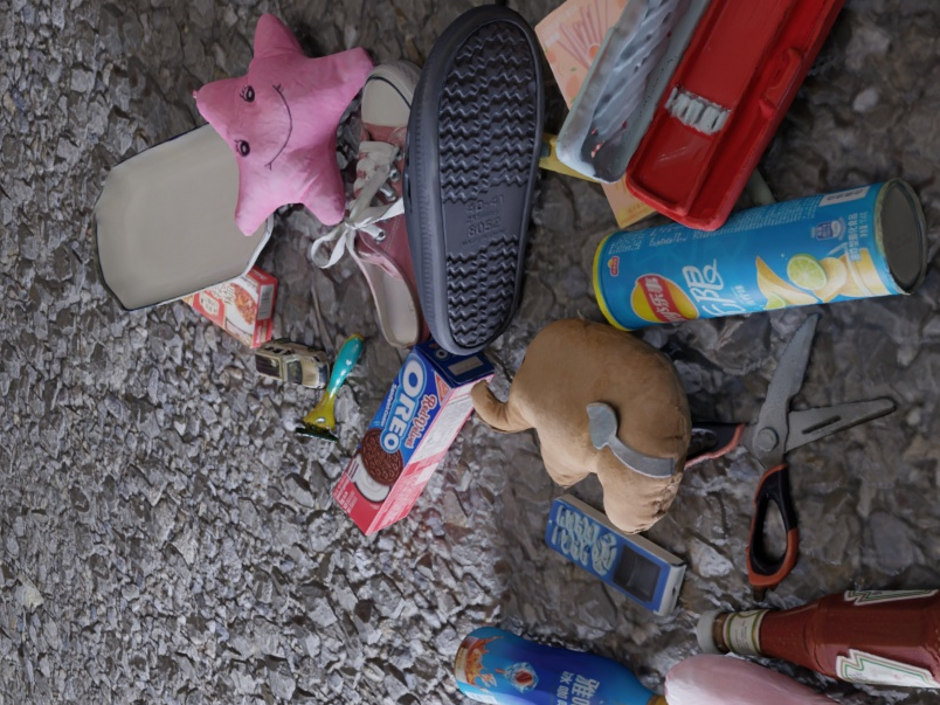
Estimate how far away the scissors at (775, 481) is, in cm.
76.2
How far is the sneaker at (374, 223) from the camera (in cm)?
88.4
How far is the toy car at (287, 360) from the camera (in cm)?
105.5
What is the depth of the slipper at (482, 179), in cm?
80.9
